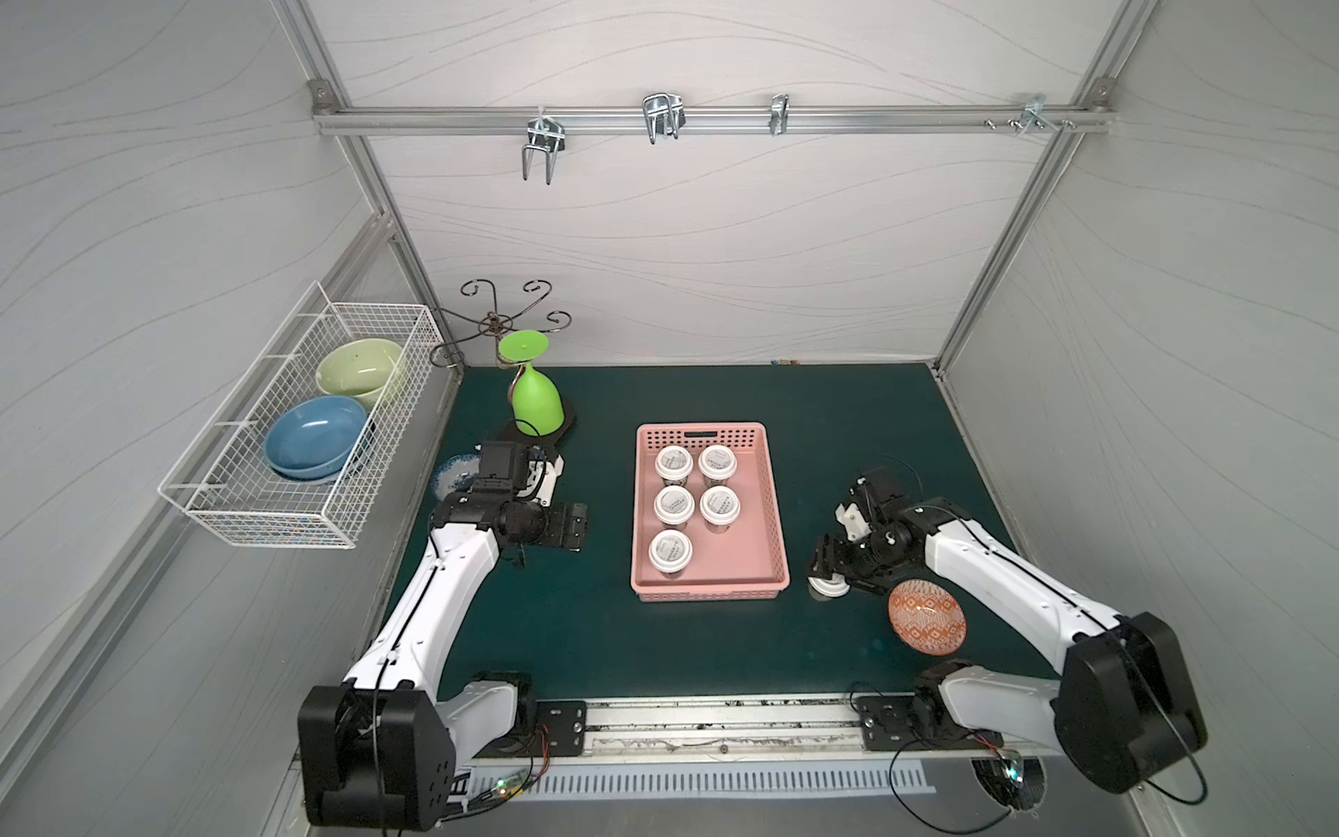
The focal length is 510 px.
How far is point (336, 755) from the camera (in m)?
0.390
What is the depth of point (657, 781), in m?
0.713
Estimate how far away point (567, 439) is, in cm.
110.2
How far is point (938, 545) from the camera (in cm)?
58.0
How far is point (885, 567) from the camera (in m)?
0.716
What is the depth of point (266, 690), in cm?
68.3
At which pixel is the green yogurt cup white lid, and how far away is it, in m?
(674, 464), 0.982 m
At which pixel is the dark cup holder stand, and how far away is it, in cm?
(494, 323), 85.1 cm
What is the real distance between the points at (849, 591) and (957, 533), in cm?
28.7
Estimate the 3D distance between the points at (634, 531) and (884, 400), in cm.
68.6
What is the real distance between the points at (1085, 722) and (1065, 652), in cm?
6.0
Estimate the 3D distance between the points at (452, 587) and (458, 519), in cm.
8.9
